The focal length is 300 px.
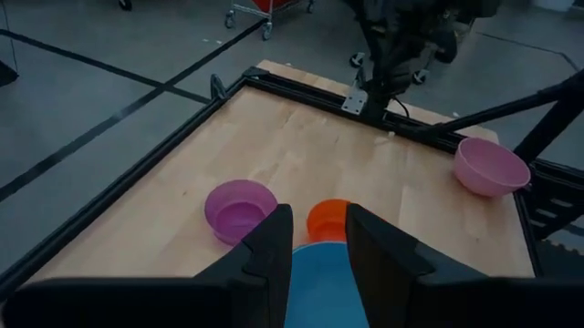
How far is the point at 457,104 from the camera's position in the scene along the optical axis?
2475mm

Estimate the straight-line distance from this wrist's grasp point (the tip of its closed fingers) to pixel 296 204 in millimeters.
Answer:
447

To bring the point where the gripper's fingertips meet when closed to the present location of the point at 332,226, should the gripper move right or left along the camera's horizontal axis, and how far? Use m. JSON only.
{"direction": "right", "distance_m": 0.058}

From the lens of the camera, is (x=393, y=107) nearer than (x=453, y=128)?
No

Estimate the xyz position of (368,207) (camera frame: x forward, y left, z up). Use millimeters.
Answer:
(573, -144, -78)

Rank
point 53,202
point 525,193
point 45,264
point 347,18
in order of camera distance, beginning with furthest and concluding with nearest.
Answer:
point 347,18, point 53,202, point 525,193, point 45,264

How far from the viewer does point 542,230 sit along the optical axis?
0.77 m

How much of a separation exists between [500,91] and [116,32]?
138.91 inches

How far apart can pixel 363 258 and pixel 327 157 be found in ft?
1.91

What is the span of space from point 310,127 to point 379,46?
0.782 feet

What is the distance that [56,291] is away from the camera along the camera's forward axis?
35mm

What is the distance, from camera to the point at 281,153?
2.135ft

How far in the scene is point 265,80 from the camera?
0.84 metres

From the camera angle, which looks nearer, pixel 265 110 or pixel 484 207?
pixel 484 207

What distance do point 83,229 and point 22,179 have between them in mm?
1310

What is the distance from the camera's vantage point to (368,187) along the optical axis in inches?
24.14

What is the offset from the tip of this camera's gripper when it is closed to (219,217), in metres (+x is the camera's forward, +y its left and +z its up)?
(0.392, 0.137, -0.066)

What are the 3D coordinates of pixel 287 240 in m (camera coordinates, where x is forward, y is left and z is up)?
(0.084, 0.002, -0.021)

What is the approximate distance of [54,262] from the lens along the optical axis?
0.41 meters

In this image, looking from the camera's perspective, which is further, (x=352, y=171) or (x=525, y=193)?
(x=525, y=193)

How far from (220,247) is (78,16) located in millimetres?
3221

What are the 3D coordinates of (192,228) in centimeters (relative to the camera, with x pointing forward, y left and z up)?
(48.5, 16.6, -10.1)

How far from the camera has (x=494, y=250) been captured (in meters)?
0.54

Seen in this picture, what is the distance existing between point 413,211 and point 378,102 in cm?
29.6

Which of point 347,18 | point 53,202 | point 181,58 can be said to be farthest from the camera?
point 347,18

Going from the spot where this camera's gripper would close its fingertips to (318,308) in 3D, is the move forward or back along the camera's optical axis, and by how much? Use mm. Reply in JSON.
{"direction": "forward", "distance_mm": 280}

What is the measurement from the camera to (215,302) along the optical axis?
0.04 metres
